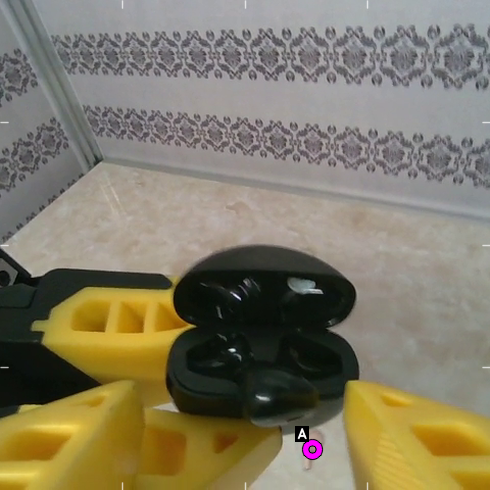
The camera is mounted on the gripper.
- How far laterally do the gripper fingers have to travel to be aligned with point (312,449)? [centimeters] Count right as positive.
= +6.7
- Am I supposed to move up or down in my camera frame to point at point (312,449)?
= down
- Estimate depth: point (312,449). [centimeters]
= 37.3
